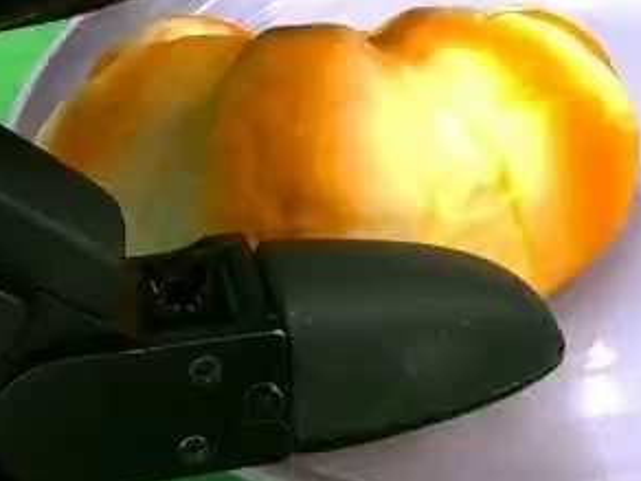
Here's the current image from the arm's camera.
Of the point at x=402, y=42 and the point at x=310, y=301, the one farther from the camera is the point at x=402, y=42.
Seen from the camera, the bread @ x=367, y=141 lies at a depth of 12.3 centimeters.
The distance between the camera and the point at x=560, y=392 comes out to 13.6 centimeters.
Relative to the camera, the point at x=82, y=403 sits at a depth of 8.4 centimeters.
